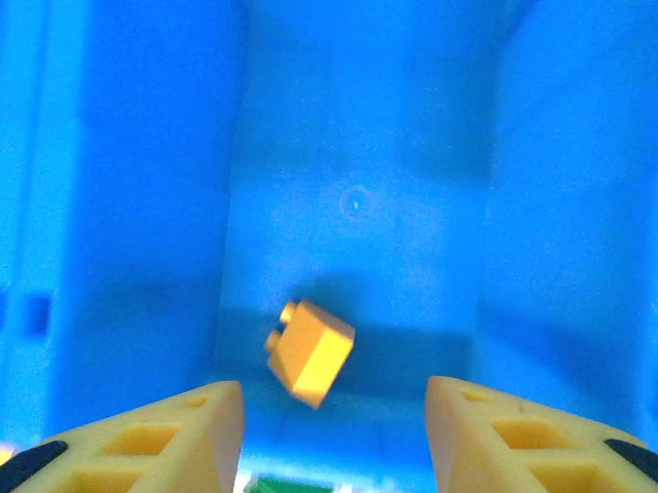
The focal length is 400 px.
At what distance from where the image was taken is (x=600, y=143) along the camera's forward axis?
0.372ft

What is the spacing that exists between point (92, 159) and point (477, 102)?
0.168m

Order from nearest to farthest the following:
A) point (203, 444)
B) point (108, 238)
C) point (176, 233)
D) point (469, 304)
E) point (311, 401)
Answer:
1. point (203, 444)
2. point (108, 238)
3. point (176, 233)
4. point (311, 401)
5. point (469, 304)

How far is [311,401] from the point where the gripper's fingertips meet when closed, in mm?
78

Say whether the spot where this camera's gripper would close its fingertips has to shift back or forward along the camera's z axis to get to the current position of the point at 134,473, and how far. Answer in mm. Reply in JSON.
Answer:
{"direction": "back", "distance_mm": 36}

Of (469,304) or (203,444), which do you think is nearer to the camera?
(203,444)

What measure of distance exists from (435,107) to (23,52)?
0.161 m

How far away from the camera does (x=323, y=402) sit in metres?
0.187

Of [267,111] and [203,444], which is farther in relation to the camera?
[267,111]

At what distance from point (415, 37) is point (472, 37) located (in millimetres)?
27

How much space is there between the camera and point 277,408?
0.578 ft

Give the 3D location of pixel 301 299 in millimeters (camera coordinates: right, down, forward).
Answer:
(-14, 26, 196)

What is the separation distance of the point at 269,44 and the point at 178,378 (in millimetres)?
162

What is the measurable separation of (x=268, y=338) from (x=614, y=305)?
137 millimetres

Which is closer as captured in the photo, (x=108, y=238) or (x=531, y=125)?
(x=108, y=238)

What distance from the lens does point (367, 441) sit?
0.511 ft

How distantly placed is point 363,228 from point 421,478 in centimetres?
10.7

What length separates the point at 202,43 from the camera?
150 mm

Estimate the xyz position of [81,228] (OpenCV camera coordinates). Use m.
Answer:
(-0.059, -0.004, 0.095)

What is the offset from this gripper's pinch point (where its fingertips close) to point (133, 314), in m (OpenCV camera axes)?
(-0.061, -0.015, 0.027)

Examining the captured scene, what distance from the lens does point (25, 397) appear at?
9.2cm

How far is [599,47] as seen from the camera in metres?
0.119

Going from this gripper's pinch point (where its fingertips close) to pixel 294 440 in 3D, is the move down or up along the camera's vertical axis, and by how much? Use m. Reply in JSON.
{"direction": "down", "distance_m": 0.038}

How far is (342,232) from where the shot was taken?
0.644ft

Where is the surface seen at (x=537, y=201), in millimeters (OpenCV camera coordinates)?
(76, -17, 147)

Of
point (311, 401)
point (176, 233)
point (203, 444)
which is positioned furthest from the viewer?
point (311, 401)

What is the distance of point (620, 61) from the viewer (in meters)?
0.109
